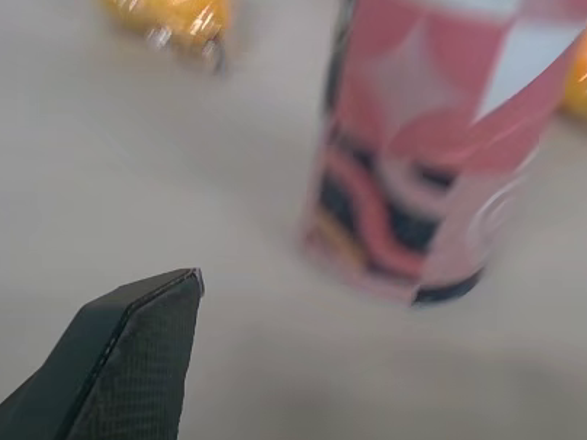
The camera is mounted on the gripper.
### what is distance of pixel [148, 408] to the camera
Answer in centimeters.
7.7

### Check if pixel [519, 159] is closer to camera than pixel [458, 13]. Return a boolean.
False

### Distance of the tube at pixel [456, 100] from the lens? Answer in centimeters.
14.3

### Depth to pixel [445, 48], please. Answer in centimeters.
13.7

### Which has the lower depth value, pixel [435, 421] or pixel [531, 141]?
pixel [435, 421]

